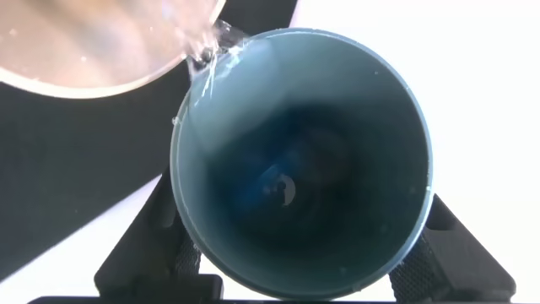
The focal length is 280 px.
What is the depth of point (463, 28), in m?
0.382
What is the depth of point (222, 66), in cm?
7.4
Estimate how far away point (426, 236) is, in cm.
7.6
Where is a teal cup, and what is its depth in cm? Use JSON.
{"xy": [332, 98], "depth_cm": 9.8}
